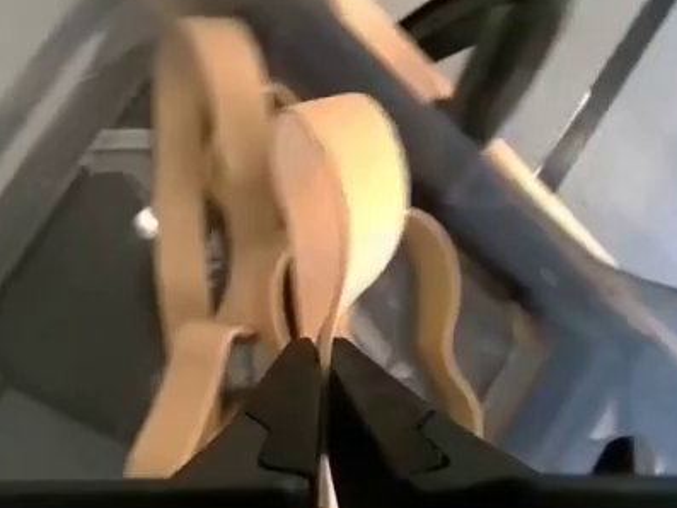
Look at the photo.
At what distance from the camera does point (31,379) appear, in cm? About 15.8 cm
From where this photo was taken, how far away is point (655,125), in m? About 1.480 m
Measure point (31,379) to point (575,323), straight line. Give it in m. About 0.203 m
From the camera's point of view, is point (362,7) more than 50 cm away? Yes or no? No
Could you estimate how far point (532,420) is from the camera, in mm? About 238 mm
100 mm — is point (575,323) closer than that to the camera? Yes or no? No
